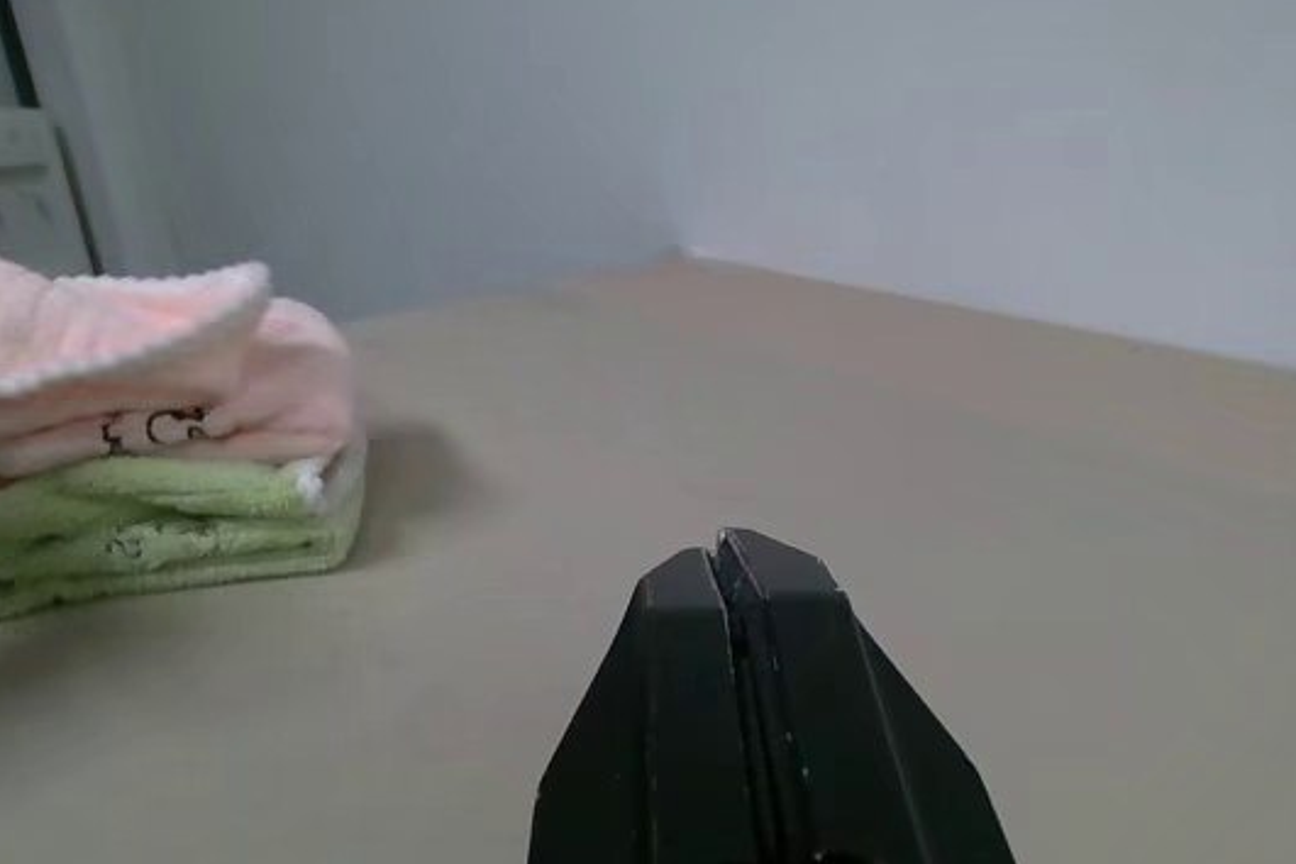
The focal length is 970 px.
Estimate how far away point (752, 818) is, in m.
0.060
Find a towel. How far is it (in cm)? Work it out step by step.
Location: (89, 530)
Edges: (137, 459), (157, 592)
Size in pixels = √((157 - 137)² + (592 - 459)²) = 134 px
Actual size ≈ 5.3 cm
Distance = focal length · actual size / size in pixels = 970 · 5.3 / 134 = 38.4 cm
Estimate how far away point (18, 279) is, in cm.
37.7
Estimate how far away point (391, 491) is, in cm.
45.0
